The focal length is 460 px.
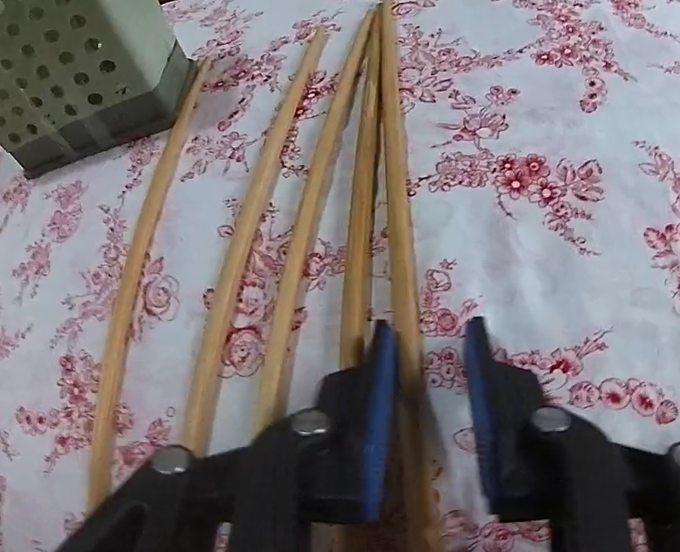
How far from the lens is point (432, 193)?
0.158 m

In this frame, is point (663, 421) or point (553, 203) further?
point (553, 203)

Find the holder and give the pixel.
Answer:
(46, 48)

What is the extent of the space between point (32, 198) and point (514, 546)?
288 millimetres

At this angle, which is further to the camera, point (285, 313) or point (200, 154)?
point (200, 154)

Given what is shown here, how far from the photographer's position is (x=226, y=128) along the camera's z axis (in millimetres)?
207

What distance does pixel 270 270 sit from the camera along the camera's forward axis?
0.161 m

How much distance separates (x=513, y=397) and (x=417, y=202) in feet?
0.297

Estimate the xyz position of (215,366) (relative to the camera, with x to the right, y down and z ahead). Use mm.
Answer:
(-41, 30, 146)

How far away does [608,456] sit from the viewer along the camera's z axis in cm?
6.1

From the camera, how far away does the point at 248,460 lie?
0.072m

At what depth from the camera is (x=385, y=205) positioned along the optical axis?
160 millimetres

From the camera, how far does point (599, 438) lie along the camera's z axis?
66 mm

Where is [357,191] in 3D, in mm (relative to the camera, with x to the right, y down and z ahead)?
(6, -30, 163)

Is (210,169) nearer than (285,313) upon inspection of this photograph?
No

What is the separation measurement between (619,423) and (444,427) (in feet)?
0.161

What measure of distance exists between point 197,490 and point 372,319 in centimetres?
8.4

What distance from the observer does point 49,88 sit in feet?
0.627
